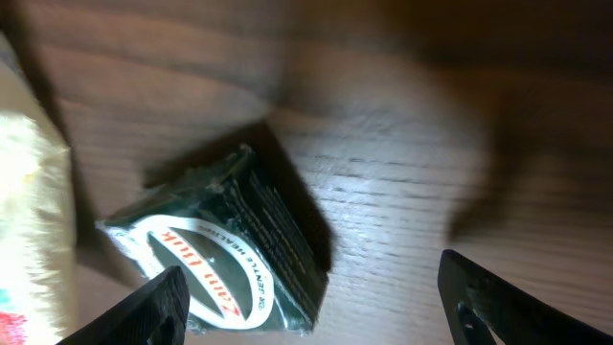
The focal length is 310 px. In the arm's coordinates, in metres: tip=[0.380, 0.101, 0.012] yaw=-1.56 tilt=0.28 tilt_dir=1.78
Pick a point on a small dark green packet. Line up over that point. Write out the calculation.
Small dark green packet: at (214, 225)
Where the gripper would land: (321, 235)
Offset right in the picture ≈ -0.028 m
Offset up in the picture ≈ 0.016 m
Picture right, in the arm's axes = (cos(yaw), sin(yaw)) = (cos(-1.56), sin(-1.56)) = (0.011, -1.000)
Picture up, in the arm's axes = (-sin(yaw), cos(yaw)) = (1.000, 0.011)
Move = offset right × picture right + offset up × picture up = -0.028 × (0.011, -1.000) + 0.016 × (1.000, 0.011) = (0.016, 0.028) m
Goal = tip + move = (0.380, 0.101) + (0.016, 0.028) = (0.396, 0.129) m
Distance to move = √(0.016² + 0.028²) = 0.032 m
Lined up before the move (within 0.02 m)? 0.032 ≥ 0.02, so no
